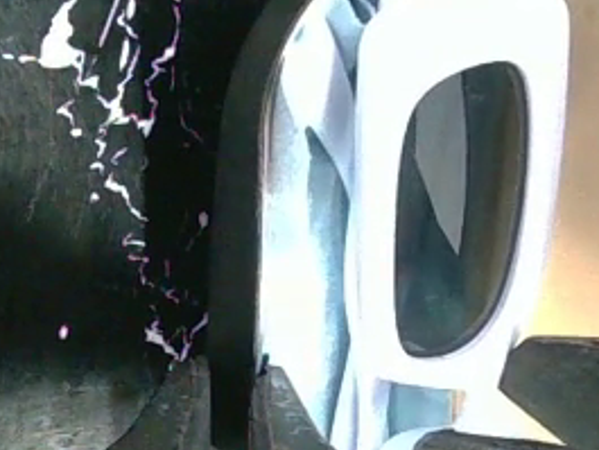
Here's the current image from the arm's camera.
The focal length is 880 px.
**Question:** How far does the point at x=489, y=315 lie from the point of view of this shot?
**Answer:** 15.5 centimetres

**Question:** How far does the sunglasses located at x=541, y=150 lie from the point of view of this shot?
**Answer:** 14.6 centimetres

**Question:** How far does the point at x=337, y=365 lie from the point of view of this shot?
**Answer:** 14.1 centimetres

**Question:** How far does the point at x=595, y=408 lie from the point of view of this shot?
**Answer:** 15.4 centimetres

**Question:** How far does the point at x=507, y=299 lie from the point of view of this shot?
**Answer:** 15.4 centimetres

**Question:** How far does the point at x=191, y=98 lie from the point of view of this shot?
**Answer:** 13.9 centimetres

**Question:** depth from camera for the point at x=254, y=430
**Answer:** 11.7 centimetres

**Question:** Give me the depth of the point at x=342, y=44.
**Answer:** 12.3 centimetres

